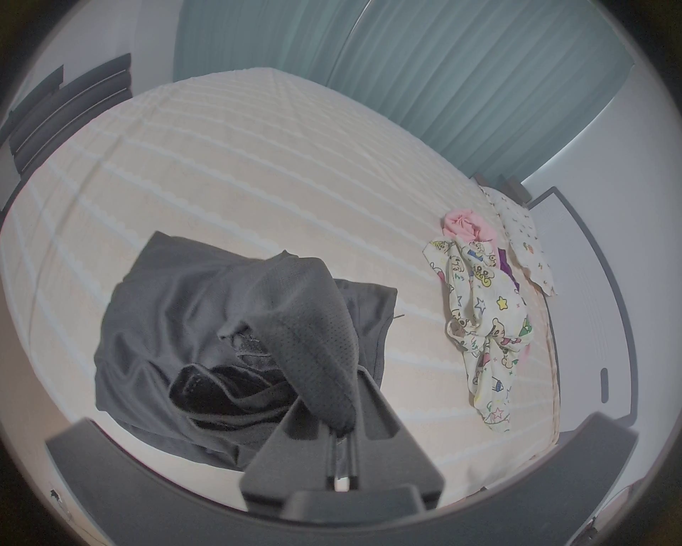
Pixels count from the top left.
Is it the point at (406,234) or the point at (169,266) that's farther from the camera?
The point at (406,234).
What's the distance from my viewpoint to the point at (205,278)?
About 14.7 cm.
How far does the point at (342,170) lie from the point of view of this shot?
About 36.5 cm.
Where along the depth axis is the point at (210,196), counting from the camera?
About 21.8 cm.
